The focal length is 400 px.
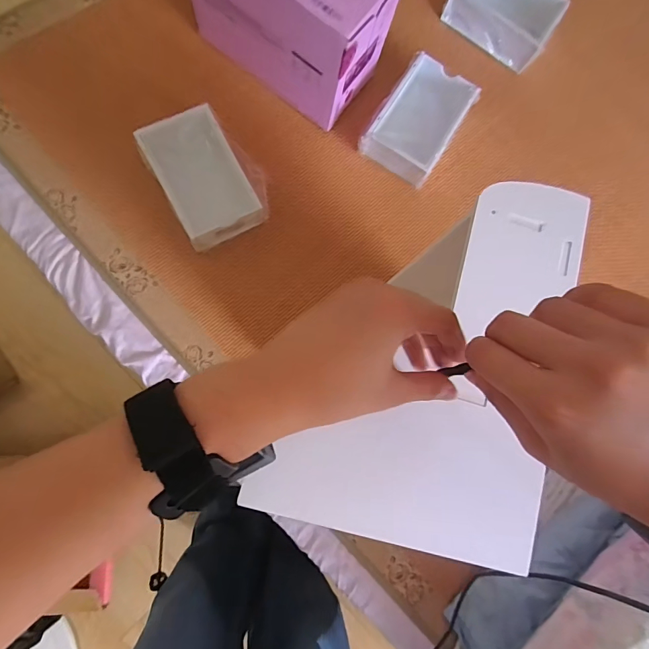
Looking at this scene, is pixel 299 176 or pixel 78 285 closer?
pixel 78 285

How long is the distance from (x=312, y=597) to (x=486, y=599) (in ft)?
0.93

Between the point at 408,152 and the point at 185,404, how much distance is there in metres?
0.59

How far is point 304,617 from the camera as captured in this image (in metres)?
0.65

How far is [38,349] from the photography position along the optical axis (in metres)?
1.05

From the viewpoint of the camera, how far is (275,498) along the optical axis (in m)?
0.27

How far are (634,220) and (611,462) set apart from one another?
2.809 feet

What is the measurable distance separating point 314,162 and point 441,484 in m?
0.56

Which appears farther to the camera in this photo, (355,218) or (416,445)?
(355,218)

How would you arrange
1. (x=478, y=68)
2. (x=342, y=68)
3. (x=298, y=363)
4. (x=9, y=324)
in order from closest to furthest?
(x=298, y=363) → (x=342, y=68) → (x=478, y=68) → (x=9, y=324)

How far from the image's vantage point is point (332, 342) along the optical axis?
19.3cm

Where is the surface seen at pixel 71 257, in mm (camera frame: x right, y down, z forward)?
(-380, -100, 601)

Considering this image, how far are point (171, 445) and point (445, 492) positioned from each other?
0.703 ft

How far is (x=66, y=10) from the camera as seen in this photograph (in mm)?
652

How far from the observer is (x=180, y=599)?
60.6 cm

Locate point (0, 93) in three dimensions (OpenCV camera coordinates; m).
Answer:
(-0.497, -0.354, 0.614)

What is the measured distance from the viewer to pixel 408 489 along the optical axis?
29.4cm

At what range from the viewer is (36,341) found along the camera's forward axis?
3.419 ft

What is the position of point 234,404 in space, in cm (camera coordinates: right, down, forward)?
(-4.1, 3.6, 18.1)

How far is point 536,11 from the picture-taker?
71.7cm

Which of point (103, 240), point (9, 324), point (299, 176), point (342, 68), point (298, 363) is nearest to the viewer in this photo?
point (298, 363)

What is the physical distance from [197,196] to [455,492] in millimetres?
514

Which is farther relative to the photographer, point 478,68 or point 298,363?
point 478,68
